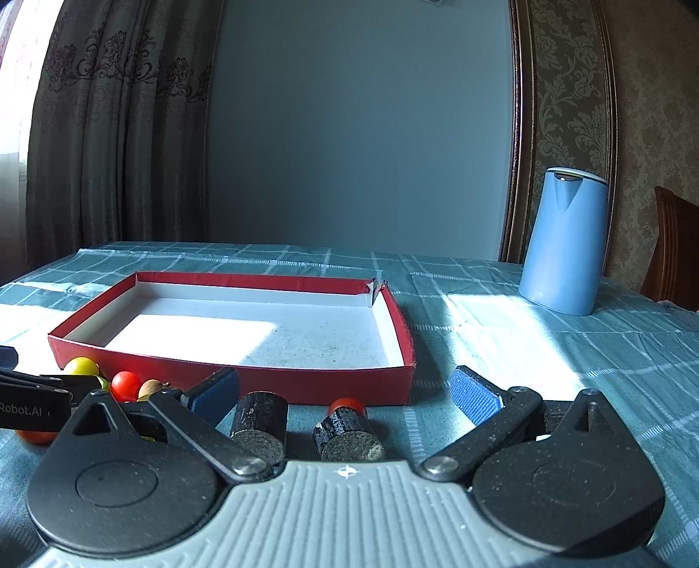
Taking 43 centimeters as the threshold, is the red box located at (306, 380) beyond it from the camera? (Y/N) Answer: N
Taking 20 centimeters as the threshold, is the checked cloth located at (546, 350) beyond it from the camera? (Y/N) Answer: Y
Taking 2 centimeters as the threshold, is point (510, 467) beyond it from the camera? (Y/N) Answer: Y
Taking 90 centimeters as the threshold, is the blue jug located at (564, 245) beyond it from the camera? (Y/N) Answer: N
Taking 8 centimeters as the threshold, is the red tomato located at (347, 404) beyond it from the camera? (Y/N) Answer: Y
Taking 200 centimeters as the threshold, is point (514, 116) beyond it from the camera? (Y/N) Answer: N
